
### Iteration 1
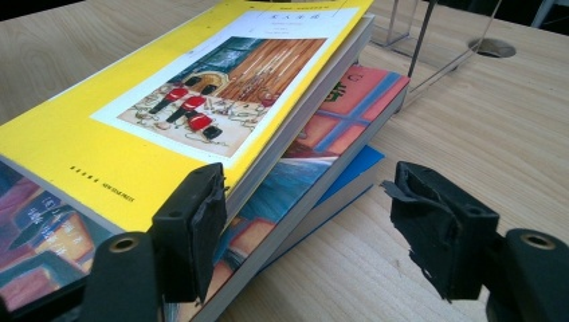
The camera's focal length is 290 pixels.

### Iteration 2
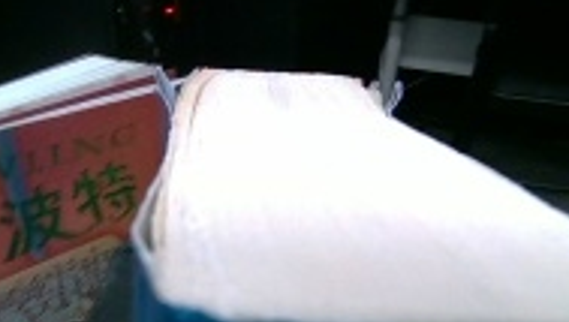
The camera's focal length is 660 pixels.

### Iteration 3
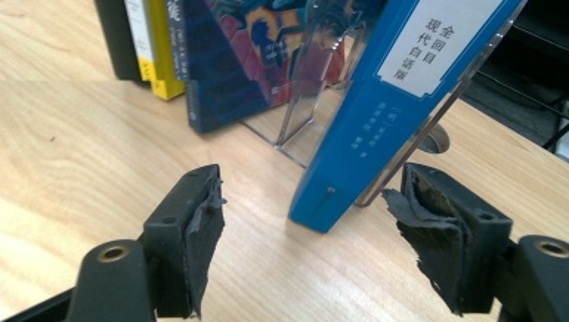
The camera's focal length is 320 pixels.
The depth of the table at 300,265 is 199 mm.
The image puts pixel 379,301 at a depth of 195 mm.
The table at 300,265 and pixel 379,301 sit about 52 mm from each other.
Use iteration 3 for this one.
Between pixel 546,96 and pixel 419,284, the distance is 1943 mm.
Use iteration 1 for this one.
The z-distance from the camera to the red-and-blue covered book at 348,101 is 179 mm.
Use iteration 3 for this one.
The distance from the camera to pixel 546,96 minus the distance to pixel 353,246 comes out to 1421 mm.
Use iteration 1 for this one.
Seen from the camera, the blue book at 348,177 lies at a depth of 163 mm.
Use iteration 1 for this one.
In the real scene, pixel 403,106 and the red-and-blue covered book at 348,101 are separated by 100 mm, point to point.
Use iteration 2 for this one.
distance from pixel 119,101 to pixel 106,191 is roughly 34 mm
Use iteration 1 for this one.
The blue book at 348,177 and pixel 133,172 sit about 108 mm from each other.
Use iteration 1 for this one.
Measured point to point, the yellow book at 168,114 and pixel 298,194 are 84 mm apart.
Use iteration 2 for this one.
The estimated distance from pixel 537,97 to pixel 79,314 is 1284 mm.
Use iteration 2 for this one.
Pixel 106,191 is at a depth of 234 mm.
